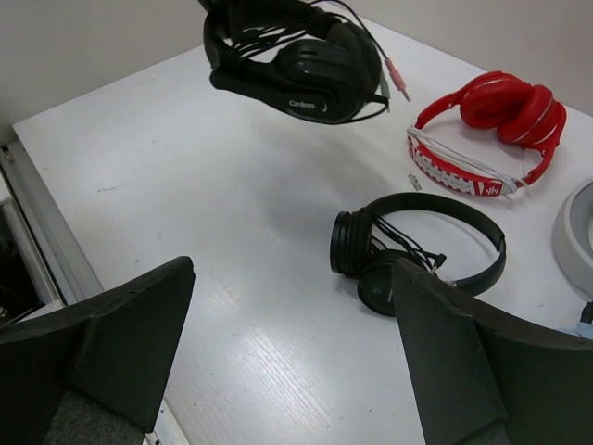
lens-to-headphones @ x=320, y=79 distance: 12.0 inches
the padded headband @ x=474, y=285 ahead of fingertips along the approach axis: 3.6 inches
the ear cup @ x=346, y=36 range from camera: 13.3 inches
